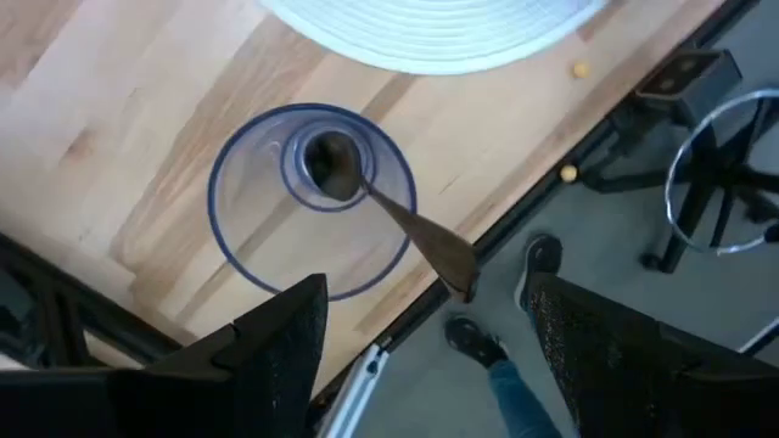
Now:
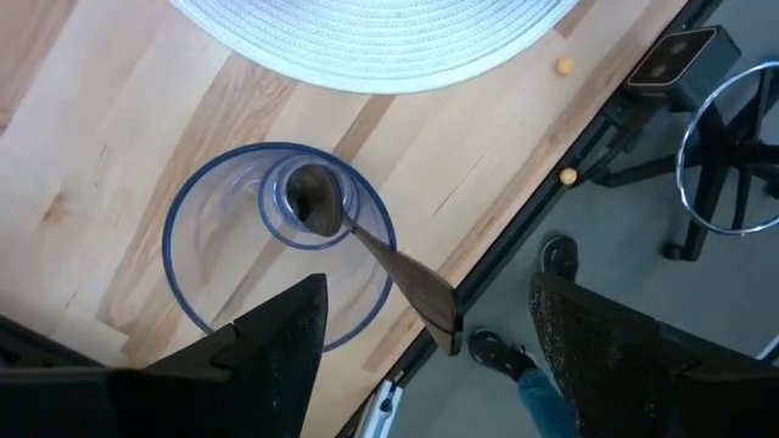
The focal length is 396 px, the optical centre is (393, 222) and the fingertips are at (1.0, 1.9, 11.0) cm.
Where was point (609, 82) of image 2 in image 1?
[618, 89]
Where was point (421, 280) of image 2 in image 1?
[443, 241]
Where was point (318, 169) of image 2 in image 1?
[338, 137]
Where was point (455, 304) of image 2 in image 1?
[476, 260]
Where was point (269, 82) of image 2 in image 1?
[300, 47]
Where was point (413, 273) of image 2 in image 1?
[434, 234]
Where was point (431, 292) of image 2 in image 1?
[452, 252]
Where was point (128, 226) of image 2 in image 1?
[148, 170]
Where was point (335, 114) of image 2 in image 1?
[360, 87]
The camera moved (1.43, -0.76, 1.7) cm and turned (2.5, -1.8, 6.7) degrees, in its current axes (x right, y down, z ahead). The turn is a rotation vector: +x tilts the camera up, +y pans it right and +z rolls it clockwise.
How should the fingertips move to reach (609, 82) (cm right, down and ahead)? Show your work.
In image 1: (618, 89)
Lens distortion: small
Without the rotation = (618, 89) rotated by (-2.5, 1.8, -6.7) degrees = (615, 80)
Shift in x = 615 - 609 = 6 px, too small to triangulate
Depth by eye: about 29.1 cm
Right of the camera: about 16.1 cm
Down from the camera: about -10.5 cm
From the fingertips = (right, down, depth) - fingertips = (16.1, -10.5, 29.1) - (1.0, 1.9, 11.0) = (15.1, -12.4, 18.1) cm
Between the fingers? no
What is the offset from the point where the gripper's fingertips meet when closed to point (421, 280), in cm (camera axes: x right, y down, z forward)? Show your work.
In image 1: (443, 241)
Lens distortion: small
Without the rotation = (443, 241) rotated by (-2.5, 1.8, -6.7) degrees = (459, 252)
Shift in x = 459 - 421 = 38 px
Pixels from centre = 459 - 393 = 66 px
Depth = (focal length * move right - pixels from centre * move ahead) / shift = (396 * 1.43 - 66 * 1.7) / 38 = (566.28 - 112.2) / 38 = 454.08 / 38 = 11.9 cm
Right of the camera = (x - centre x) * depth / focal length = (421 - 393) * 11.9 / 396 = 0.8 cm
Down from the camera = (y - centre y) * depth / focal length = (280 - 222) * 11.9 / 396 = 1.7 cm
From the fingertips = (right, down, depth) - fingertips = (0.8, 1.7, 11.9) - (1.0, 1.9, 11.0) = (-0.2, -0.2, 0.9) cm
Between the fingers? maybe
